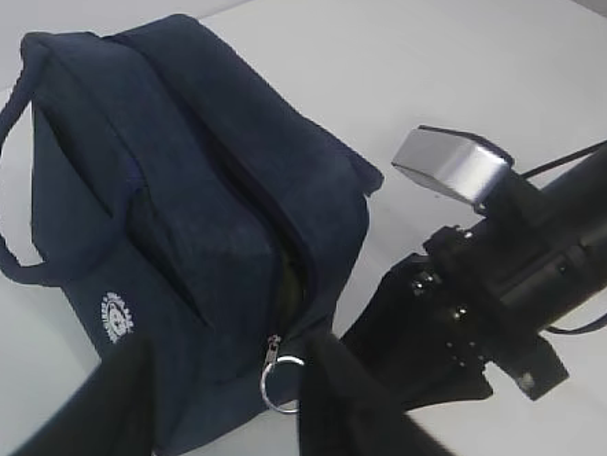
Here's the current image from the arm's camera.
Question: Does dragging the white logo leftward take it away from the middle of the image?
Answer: yes

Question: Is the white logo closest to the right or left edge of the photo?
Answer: left

